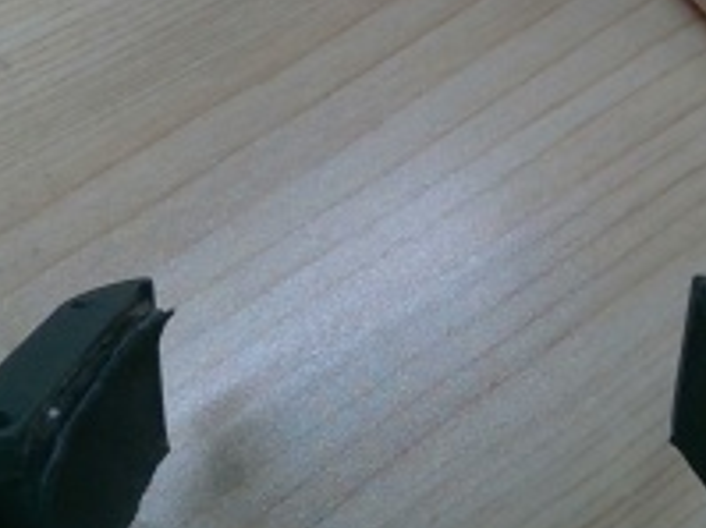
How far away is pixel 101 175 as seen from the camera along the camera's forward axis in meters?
0.146

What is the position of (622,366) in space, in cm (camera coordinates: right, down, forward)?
(4.7, 1.8, 13.5)

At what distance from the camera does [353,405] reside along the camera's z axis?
13.2 cm

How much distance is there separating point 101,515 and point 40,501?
0.046 ft

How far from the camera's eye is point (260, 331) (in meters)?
0.136

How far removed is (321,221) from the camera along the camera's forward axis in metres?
0.144

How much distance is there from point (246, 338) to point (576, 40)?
0.090 meters

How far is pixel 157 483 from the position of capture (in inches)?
5.00

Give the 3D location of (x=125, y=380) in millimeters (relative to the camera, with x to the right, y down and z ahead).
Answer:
(-25, 13, 85)

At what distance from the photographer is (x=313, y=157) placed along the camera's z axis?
0.485ft

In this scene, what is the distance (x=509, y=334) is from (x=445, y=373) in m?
0.014

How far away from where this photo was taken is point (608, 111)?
15.2cm

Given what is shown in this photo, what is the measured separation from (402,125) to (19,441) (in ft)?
0.339

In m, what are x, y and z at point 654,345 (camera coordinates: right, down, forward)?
(0.053, 0.015, 0.137)

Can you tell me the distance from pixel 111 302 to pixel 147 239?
0.178ft

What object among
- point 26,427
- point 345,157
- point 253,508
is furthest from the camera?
point 345,157

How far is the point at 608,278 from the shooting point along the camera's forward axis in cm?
14.1

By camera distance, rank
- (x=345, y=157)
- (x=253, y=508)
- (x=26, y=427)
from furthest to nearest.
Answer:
1. (x=345, y=157)
2. (x=253, y=508)
3. (x=26, y=427)

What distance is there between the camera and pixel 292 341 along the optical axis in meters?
0.136

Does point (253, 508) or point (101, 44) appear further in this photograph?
point (101, 44)

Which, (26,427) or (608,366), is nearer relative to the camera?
(26,427)
